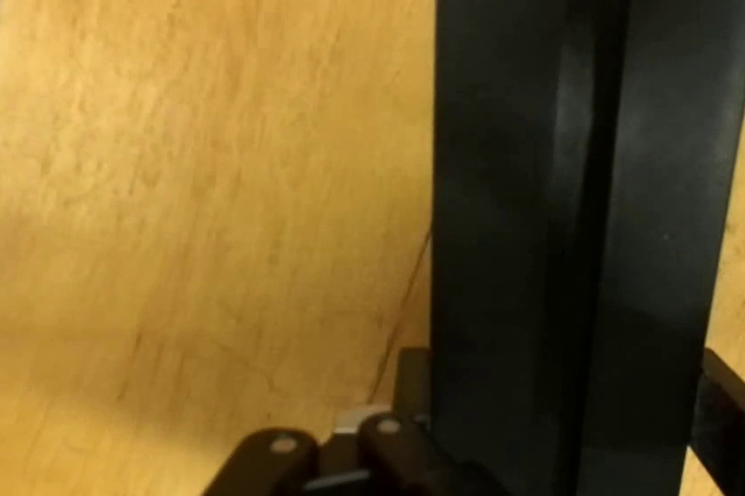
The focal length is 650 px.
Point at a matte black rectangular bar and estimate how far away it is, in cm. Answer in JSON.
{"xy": [696, 6], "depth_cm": 12.1}
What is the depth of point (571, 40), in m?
0.130
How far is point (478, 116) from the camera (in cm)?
13.3
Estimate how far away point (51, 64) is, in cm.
19.6
